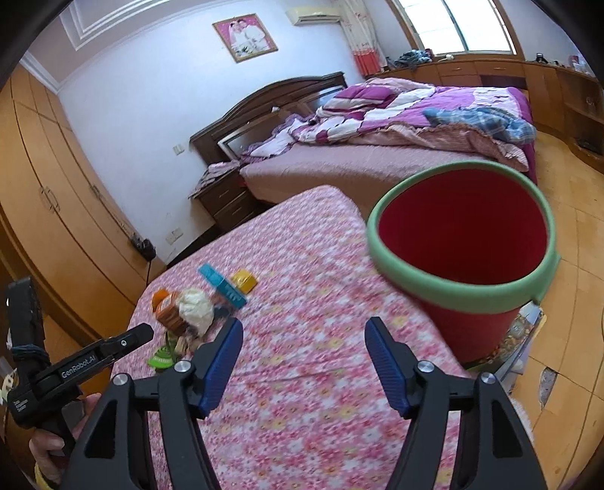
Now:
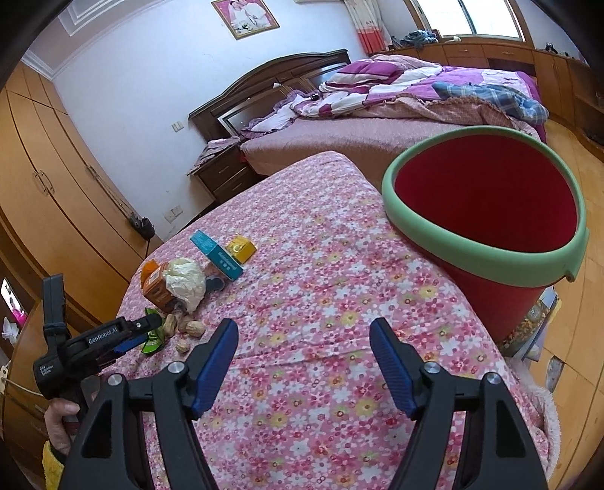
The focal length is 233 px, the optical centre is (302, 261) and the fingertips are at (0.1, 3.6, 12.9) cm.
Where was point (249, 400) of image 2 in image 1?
[254, 409]
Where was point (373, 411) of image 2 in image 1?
[353, 415]
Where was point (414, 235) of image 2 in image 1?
[390, 274]
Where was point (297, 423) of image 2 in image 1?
[293, 426]
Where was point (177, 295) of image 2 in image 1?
[188, 321]
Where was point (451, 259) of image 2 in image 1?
[421, 293]
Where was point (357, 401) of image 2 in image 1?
[340, 407]
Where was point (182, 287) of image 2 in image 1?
[194, 315]
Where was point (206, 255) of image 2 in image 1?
[214, 286]
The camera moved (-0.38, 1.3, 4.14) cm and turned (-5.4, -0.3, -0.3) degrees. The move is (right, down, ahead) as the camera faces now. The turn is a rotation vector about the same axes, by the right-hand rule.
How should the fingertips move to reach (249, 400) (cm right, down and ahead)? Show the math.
In image 1: (254, 409)
Lens distortion: too large to triangulate
Depth ≈ 15.2 cm
Right of the camera ≈ -4.1 cm
Down from the camera ≈ 10.7 cm
From the fingertips = (right, down, depth) - fingertips = (-4.1, 10.7, 15.2) - (0.1, 3.6, 12.9) = (-4.2, 7.1, 2.3) cm
Between the fingers? no
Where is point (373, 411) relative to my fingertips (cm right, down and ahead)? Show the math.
In image 1: (353, 415)
Lens distortion: too large to triangulate
Depth ≈ 11.1 cm
Right of the camera ≈ 4.1 cm
Down from the camera ≈ 8.8 cm
From the fingertips = (right, down, depth) - fingertips = (4.1, 8.8, 11.1) - (0.1, 3.6, 12.9) = (4.0, 5.2, -1.8) cm
Between the fingers? no
